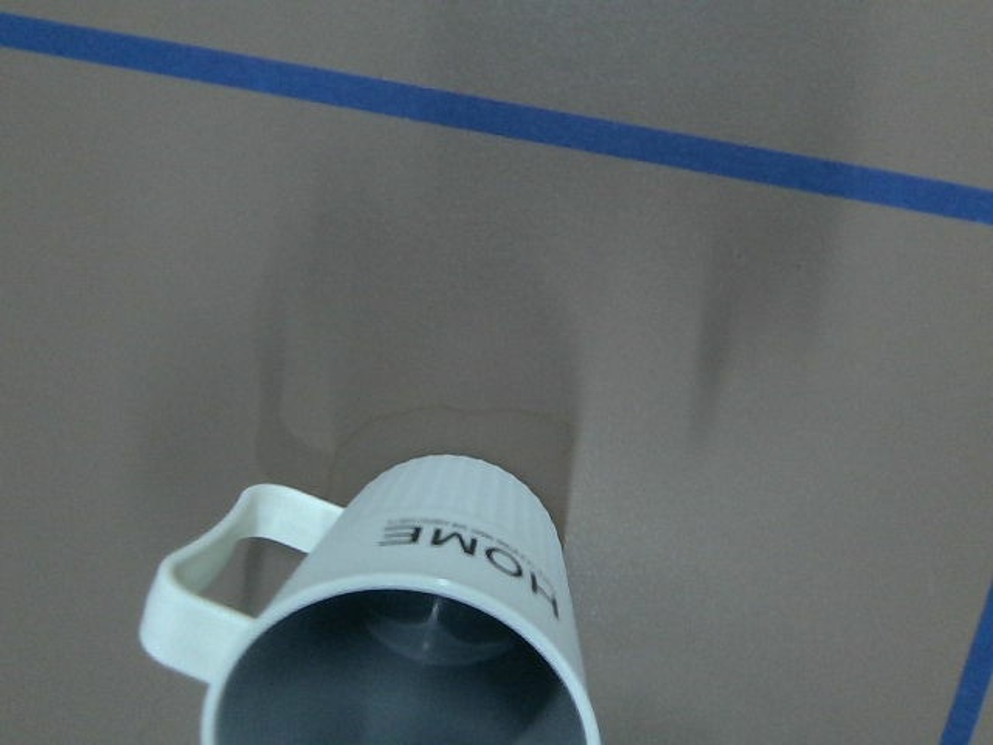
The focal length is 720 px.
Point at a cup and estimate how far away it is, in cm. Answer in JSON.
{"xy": [422, 624], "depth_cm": 24.3}
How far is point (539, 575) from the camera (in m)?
0.17
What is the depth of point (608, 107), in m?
0.22
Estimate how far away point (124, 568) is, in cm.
25.0
